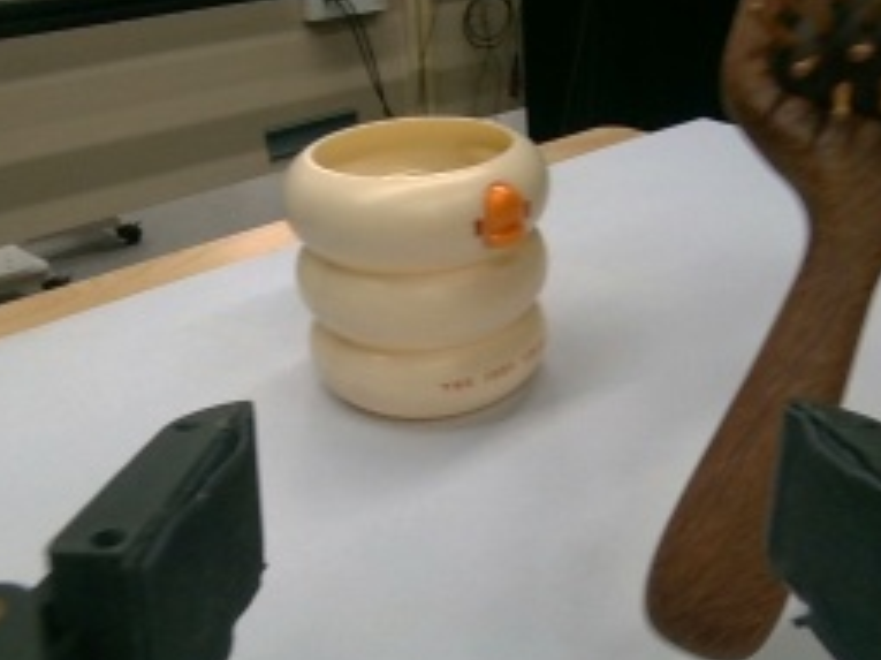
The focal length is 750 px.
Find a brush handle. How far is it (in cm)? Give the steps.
Location: (716, 592)
Opposite edges: (696, 649), (833, 236)
Apparent size = √((833 − 696)² + (649 − 236)²) = 435 px
Actual size ≈ 9.5 cm
Distance from the camera = focal length × actual size / apparent size = 750 × 9.5 / 435 = 16.4 cm
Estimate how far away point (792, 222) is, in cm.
44.4
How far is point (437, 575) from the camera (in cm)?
24.1
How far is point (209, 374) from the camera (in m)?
0.350
